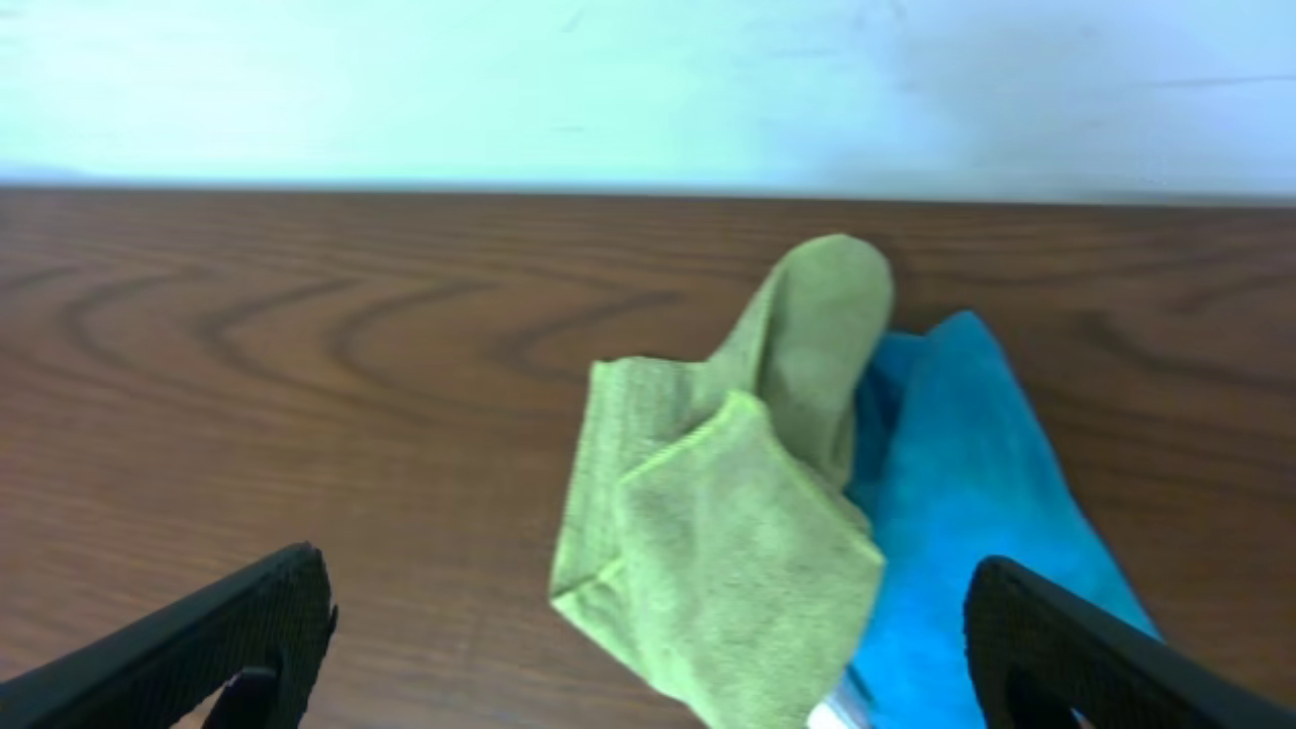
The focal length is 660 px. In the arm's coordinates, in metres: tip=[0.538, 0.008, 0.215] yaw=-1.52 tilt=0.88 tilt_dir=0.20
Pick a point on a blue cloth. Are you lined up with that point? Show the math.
Blue cloth: at (956, 487)
Spot straight below the gripper: (715, 639)
Gap right in the picture ~ 0.093 m
Gap up in the picture ~ 0.054 m
Picture right, in the arm's axes = (cos(yaw), sin(yaw)) = (cos(-1.52), sin(-1.52)) = (0.051, -0.999)
Picture up, in the arm's axes = (-sin(yaw), cos(yaw)) = (0.999, 0.051)
Move = gap right * picture right + gap up * picture up = 0.093 * (0.051, -0.999) + 0.054 * (0.999, 0.051) = (0.059, -0.090) m
Target = tip + move = (0.538, 0.008) + (0.059, -0.090) = (0.597, -0.082) m
Distance to move = sqrt(0.059**2 + (-0.090)**2) = 0.108 m
Lined up (within 0.02 m)? 0.108 >= 0.02, so no
